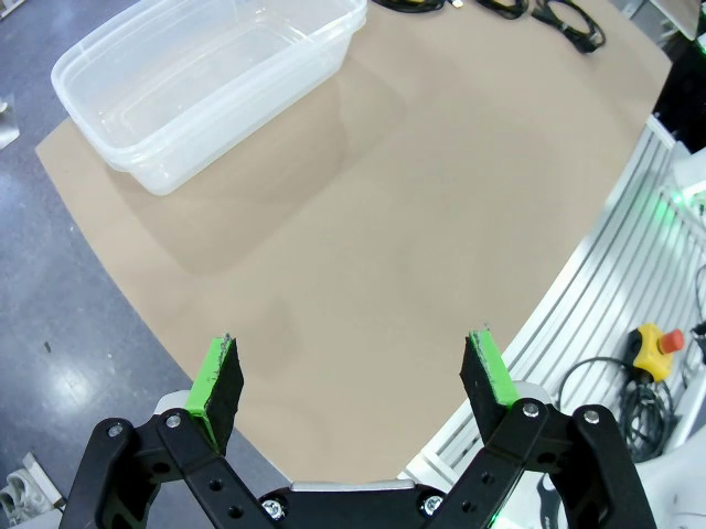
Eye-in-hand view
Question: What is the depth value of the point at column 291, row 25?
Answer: Depth: 47.7 cm.

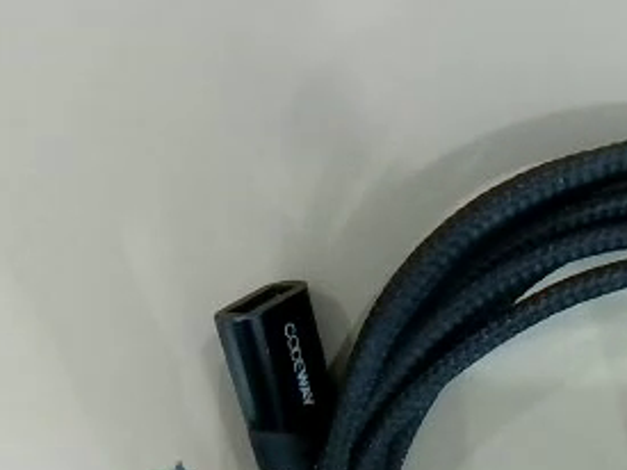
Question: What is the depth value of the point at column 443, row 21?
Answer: Depth: 13.4 cm.

